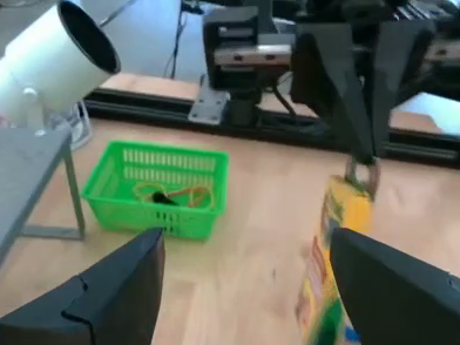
Compute the lateral displacement of the green basket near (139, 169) from the center of the fingertips.
=> left by 11 cm
how far ahead along the gripper direction is the green basket
=> 37 cm
